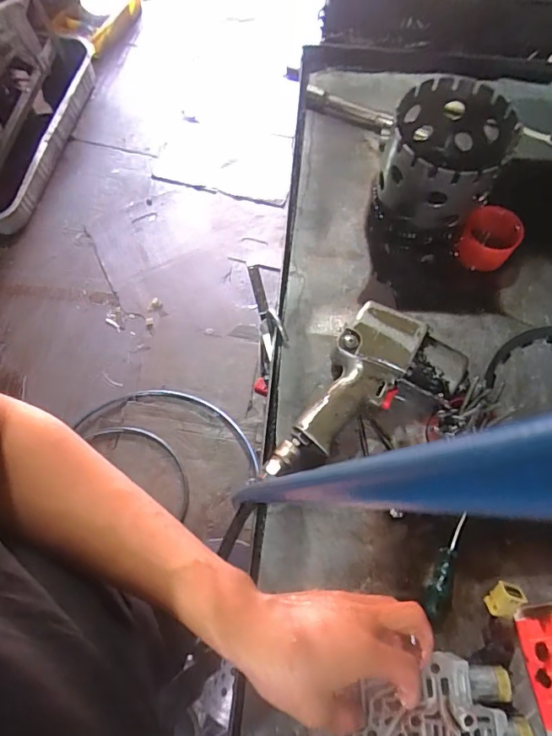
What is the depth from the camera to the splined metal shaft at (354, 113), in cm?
71.0
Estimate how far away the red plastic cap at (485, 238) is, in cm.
61.1
